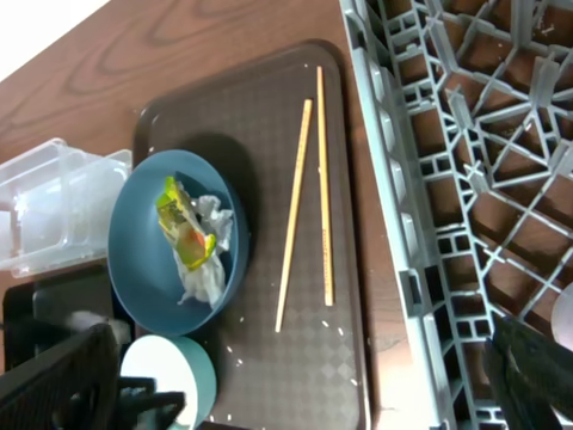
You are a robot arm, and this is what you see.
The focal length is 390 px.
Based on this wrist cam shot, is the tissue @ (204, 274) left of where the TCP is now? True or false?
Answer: True
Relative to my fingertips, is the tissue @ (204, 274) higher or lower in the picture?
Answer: Higher.
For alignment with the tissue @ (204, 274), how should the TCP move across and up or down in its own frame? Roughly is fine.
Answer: 10 cm to the left; 16 cm down.
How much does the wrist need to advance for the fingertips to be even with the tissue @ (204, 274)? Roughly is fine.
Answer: Approx. 27 cm.
